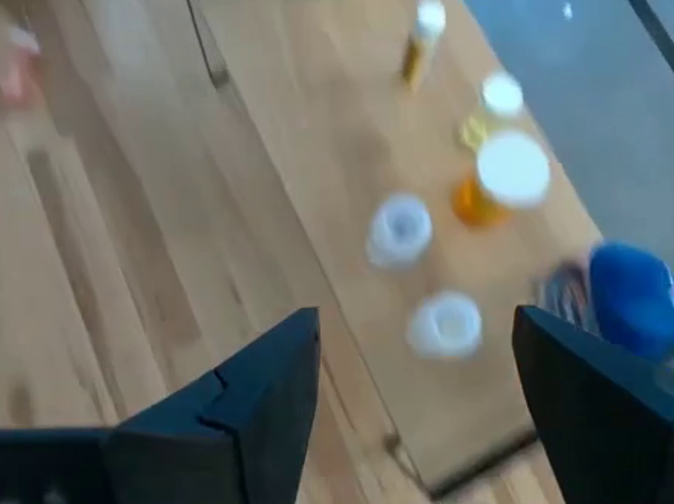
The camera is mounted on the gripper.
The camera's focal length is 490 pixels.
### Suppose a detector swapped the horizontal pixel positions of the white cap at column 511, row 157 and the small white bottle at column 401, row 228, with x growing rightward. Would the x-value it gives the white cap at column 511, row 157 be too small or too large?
too small

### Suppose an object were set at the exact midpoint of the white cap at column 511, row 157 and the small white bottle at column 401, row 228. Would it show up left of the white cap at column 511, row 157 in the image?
yes

